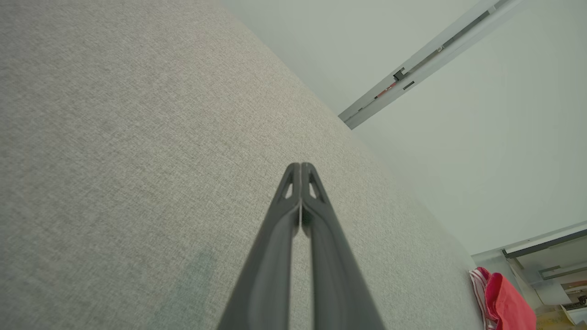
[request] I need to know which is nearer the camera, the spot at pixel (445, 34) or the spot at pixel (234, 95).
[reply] The spot at pixel (234, 95)
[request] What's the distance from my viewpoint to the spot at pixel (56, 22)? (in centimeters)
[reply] Roughly 16.0 centimeters
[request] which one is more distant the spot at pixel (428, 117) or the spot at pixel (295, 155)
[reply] The spot at pixel (428, 117)
